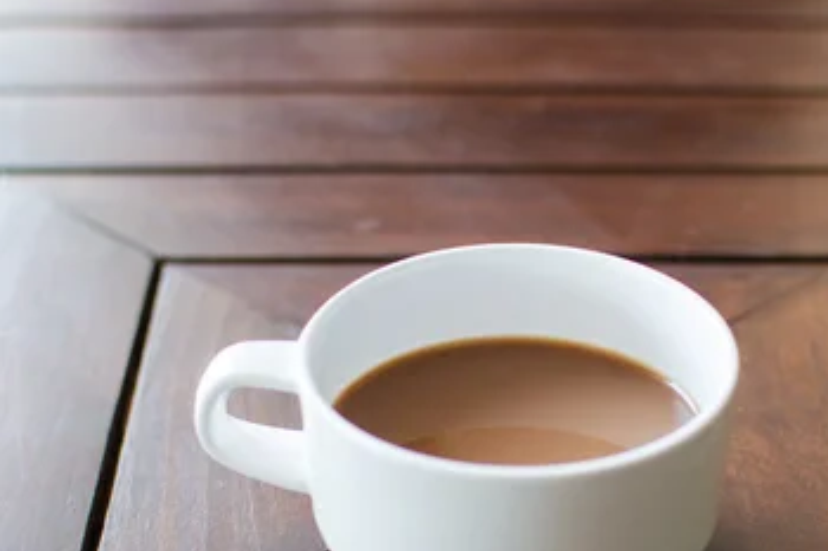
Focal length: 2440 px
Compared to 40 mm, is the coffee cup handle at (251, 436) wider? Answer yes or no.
No
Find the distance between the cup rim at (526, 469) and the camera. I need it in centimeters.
Approx. 47.9 cm
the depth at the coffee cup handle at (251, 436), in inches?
Approx. 20.7 in
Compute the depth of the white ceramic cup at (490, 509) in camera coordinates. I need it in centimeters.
Approx. 48.0 cm
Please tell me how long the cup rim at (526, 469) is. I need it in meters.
Approx. 0.086 m
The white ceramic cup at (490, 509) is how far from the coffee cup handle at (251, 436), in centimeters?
Approx. 7.0 cm
